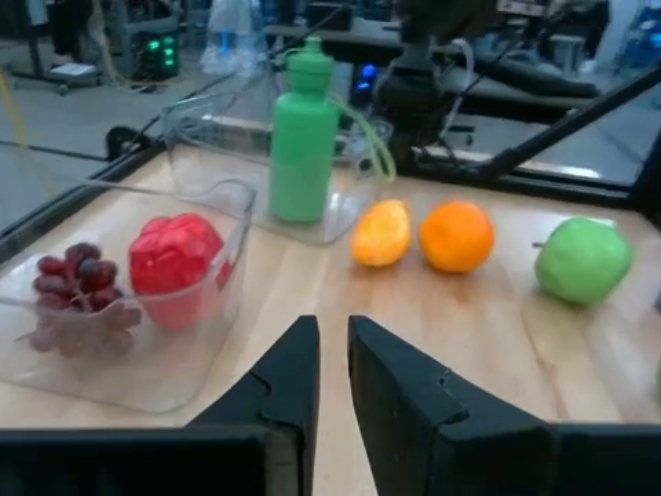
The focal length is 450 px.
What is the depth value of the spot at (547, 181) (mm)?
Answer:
approximately 704 millimetres
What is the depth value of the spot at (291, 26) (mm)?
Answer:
approximately 1073 millimetres
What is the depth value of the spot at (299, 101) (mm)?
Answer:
approximately 454 millimetres
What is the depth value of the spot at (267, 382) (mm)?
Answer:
approximately 70 millimetres
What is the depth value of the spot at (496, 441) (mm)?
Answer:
approximately 46 millimetres
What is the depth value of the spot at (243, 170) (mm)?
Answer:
approximately 485 millimetres
